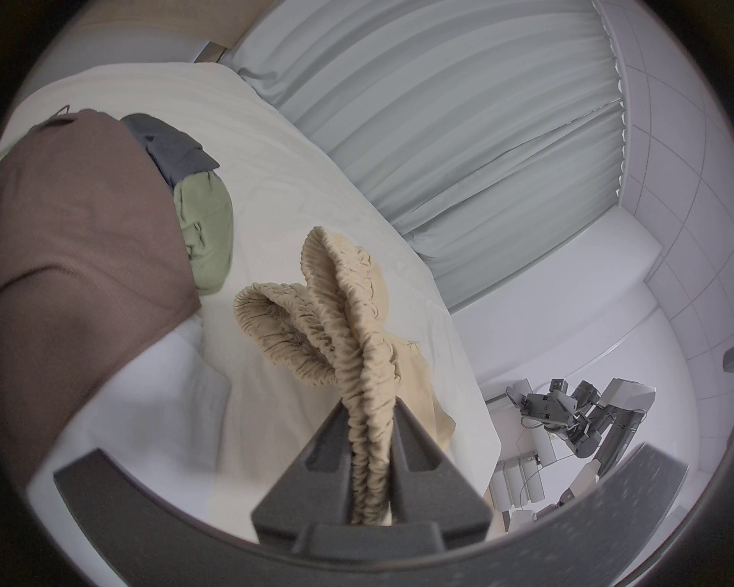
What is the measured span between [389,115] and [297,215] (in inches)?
35.35

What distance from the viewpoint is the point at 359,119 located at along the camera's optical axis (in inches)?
31.37

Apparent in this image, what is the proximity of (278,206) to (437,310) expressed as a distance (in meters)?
0.93

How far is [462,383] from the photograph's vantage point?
712 mm

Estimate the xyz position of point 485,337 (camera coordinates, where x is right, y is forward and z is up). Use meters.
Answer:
(1.257, 1.884, -0.454)

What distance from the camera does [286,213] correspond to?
341 mm

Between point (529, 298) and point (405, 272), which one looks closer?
point (405, 272)

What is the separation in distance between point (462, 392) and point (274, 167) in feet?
2.98

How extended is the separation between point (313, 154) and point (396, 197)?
0.63 meters

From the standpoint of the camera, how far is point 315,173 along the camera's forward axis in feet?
1.98

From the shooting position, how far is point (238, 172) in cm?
27.6

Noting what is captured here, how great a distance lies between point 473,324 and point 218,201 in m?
2.30

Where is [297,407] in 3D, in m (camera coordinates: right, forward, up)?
(-0.073, 0.187, -0.120)

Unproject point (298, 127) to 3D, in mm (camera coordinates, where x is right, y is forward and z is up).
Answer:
(-343, 785, 840)

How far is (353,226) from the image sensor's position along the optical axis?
61.4 centimetres

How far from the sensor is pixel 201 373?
0.12 metres

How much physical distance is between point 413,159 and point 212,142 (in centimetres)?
104.7

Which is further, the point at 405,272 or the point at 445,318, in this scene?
the point at 445,318

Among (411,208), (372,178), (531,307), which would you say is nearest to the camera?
(372,178)

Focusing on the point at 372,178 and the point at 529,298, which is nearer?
the point at 372,178

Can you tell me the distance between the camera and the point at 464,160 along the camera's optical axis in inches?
39.64

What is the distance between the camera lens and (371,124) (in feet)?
2.72

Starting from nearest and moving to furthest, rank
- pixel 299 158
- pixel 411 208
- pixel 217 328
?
pixel 217 328 → pixel 299 158 → pixel 411 208
